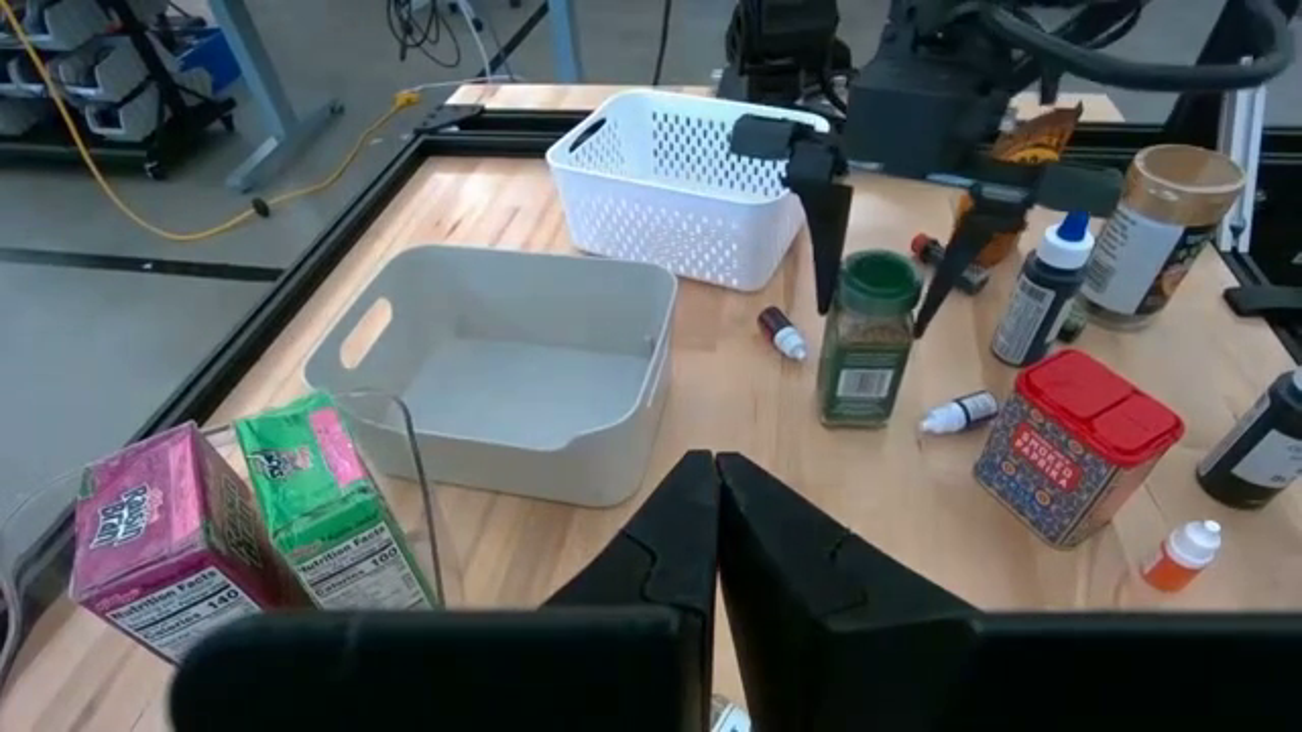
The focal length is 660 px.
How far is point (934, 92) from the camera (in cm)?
25.9
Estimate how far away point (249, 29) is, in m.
2.38
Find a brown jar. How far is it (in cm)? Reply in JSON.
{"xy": [1160, 224], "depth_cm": 40.2}
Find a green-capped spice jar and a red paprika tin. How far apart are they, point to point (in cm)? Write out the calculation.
Green-capped spice jar: at (867, 348), depth ≈ 36.1 cm
Red paprika tin: at (1075, 442), depth ≈ 31.1 cm
Offset in the image plane ≈ 9.5 cm
Depth offset = 36.1 - 31.1 = 5.0 cm
Distance = √(offset in the image plane² + depth offset²) = √(9.5² + 5.0²) = 10.7 cm
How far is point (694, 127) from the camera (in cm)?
59.2
